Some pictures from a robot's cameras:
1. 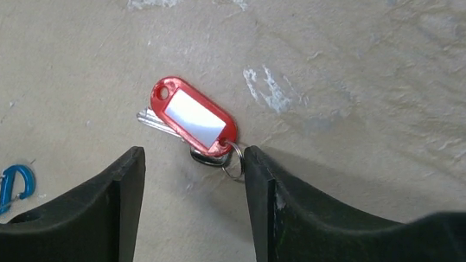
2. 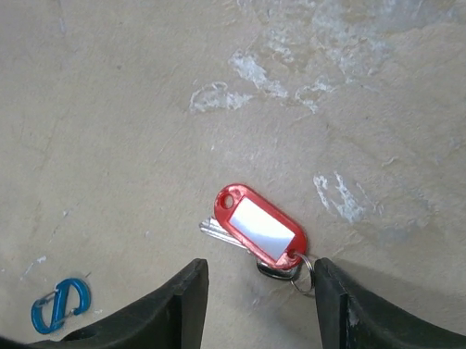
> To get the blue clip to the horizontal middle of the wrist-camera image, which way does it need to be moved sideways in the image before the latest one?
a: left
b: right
b
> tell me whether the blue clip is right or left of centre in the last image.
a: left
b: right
a
